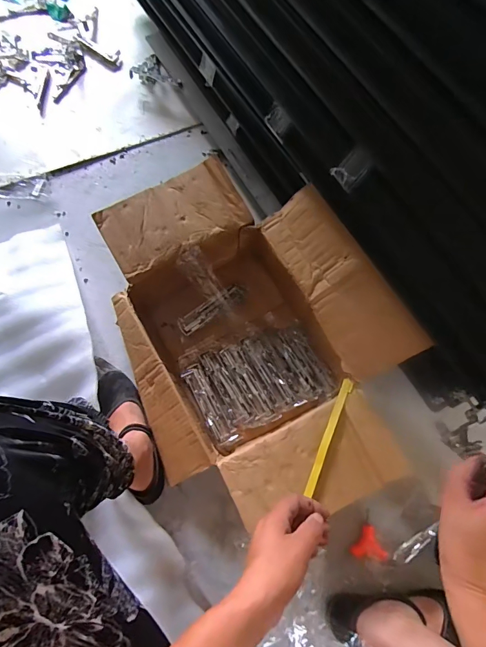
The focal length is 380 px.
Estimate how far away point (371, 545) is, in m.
0.68
